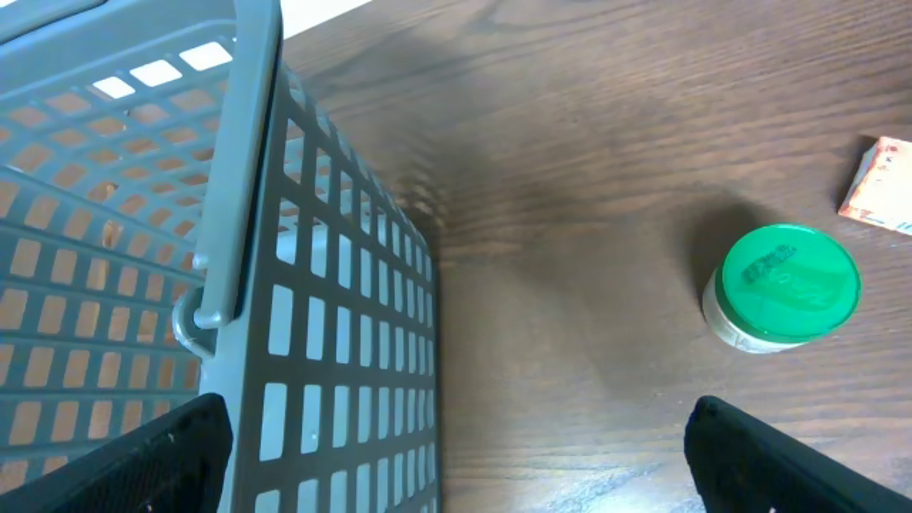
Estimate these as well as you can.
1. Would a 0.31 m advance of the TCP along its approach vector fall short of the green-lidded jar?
No
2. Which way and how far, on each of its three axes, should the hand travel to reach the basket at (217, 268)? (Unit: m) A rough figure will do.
Left: 0.07 m, up: 0.01 m and forward: 0.04 m
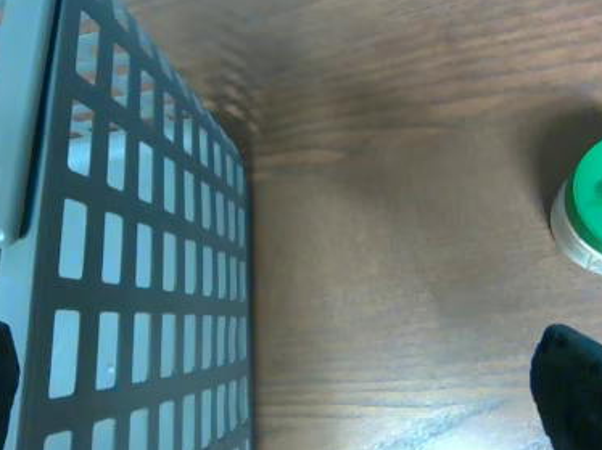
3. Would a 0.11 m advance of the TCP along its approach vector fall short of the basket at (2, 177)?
No
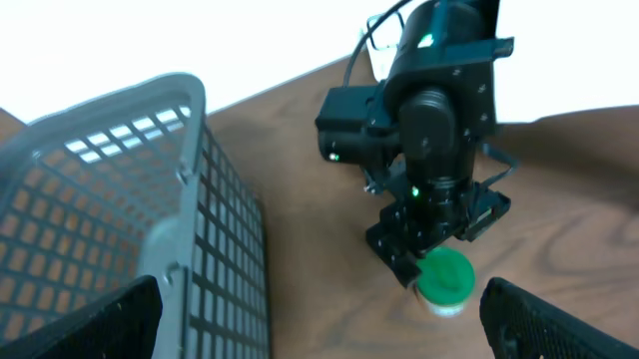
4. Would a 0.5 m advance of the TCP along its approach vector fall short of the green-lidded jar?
No
